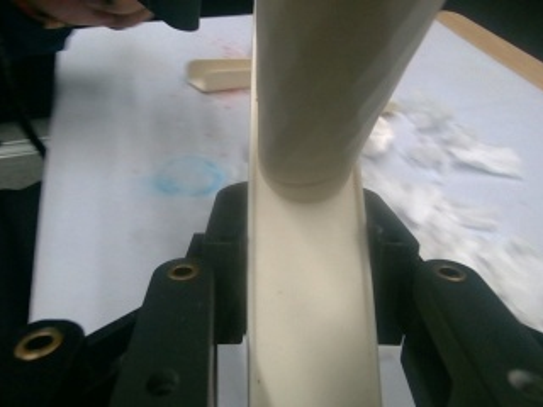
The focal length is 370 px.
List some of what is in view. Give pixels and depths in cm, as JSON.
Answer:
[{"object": "brush", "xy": [304, 280], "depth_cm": 8.4}]

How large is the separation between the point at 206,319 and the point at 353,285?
0.04 metres

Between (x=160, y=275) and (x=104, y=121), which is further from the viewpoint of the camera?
(x=104, y=121)

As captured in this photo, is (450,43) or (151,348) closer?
(151,348)

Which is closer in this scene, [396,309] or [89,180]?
[396,309]

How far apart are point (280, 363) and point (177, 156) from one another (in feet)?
0.81

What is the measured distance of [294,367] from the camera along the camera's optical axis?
0.247 ft

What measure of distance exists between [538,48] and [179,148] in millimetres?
1467

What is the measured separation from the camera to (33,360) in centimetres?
5.4

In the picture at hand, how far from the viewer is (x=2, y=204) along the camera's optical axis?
0.33 metres

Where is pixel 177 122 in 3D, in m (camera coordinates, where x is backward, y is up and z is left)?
(-0.329, 0.072, 0.085)

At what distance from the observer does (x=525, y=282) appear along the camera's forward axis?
0.23m

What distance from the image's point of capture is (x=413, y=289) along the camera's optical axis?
0.07m

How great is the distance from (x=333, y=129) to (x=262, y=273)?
0.04m

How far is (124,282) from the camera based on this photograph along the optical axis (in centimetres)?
22.0

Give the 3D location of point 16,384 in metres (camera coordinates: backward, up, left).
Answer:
(-0.050, -0.025, 0.036)

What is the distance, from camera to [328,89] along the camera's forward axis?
6.5cm

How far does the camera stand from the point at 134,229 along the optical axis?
247mm
